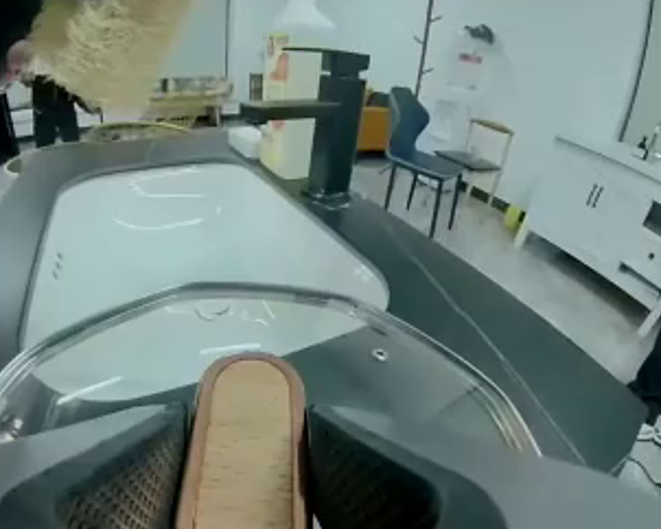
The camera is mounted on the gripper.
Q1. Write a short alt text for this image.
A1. Gripper with clear lid over white sink

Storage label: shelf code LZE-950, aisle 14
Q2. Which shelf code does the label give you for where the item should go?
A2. LZE-950

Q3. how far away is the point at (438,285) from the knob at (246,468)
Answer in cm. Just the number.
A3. 26.9

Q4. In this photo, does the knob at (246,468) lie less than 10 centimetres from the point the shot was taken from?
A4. Yes

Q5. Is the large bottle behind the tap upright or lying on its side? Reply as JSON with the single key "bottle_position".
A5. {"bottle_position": "upright"}

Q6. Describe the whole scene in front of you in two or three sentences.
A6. A clear lid with a wooden-topped handle is between the gripper's fingers, above a dark countertop with a white sink. A black tap and a large bottle stand at the sink's edge. Beyond the counter are chairs, a white cabinet and pale walls.

